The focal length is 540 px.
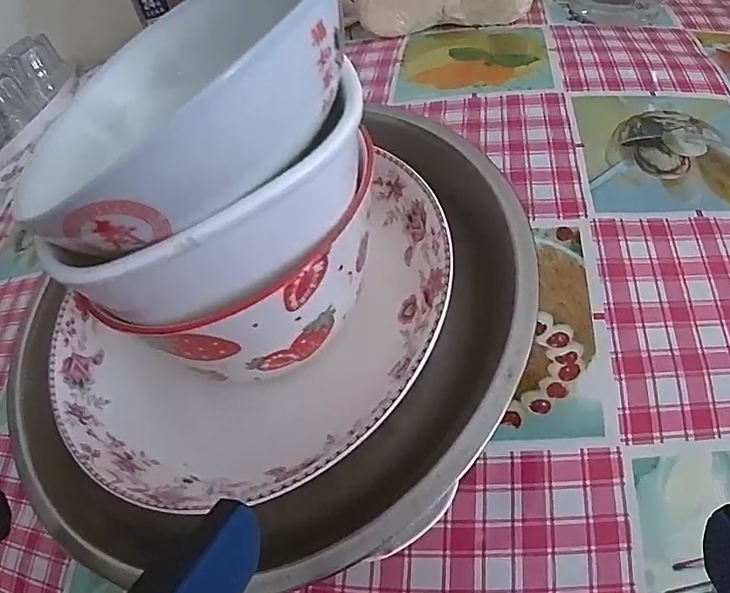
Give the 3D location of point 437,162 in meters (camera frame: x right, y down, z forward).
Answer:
(0.030, -0.058, 0.229)

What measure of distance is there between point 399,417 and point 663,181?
21.3cm

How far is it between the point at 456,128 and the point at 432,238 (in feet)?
0.51

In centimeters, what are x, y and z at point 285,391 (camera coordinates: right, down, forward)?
(-3.1, 3.6, 20.4)

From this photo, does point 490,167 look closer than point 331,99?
No

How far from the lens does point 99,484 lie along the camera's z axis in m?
0.17

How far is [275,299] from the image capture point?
0.15 m

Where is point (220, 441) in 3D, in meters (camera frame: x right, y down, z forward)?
(-0.057, 0.053, 0.196)

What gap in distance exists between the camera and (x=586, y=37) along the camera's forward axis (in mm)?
376

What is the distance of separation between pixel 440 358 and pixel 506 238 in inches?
2.12

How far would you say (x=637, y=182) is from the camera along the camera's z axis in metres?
0.27

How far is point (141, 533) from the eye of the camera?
15.6cm

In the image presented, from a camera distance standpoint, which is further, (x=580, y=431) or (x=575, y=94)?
(x=575, y=94)

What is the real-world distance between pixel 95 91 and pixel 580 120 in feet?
0.91

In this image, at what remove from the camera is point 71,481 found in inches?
6.78

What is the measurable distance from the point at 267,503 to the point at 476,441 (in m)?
0.07

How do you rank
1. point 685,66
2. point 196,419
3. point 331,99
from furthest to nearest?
point 685,66
point 196,419
point 331,99

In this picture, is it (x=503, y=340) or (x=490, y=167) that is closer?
(x=503, y=340)

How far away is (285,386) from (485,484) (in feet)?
0.28

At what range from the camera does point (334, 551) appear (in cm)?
13.7

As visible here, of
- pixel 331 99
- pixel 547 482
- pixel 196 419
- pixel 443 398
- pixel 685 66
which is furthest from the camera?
pixel 685 66

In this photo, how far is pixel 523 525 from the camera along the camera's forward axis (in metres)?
0.18

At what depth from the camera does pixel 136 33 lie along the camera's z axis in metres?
0.66
